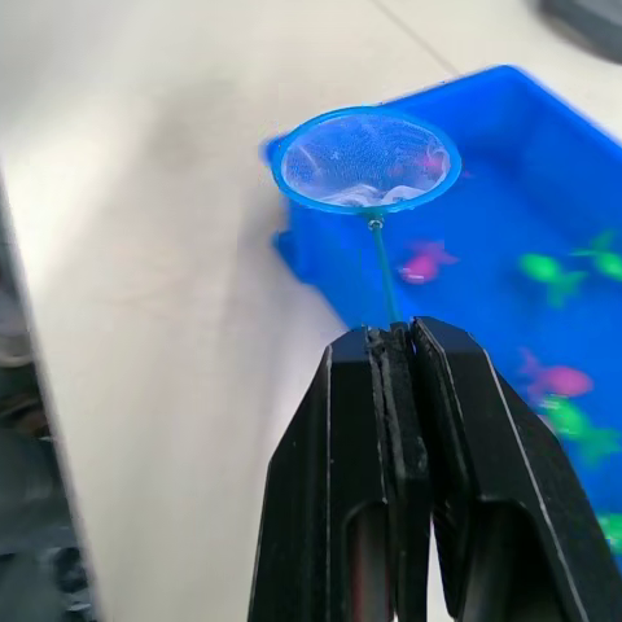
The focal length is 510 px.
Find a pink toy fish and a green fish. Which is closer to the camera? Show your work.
Pink toy fish: pixel (420, 271), depth ≈ 31.7 cm
Green fish: pixel (566, 420), depth ≈ 26.4 cm
Depths: 26.4 < 31.7
Closer to the camera: green fish
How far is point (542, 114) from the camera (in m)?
0.340
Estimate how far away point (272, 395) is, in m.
0.280
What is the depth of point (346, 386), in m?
0.070
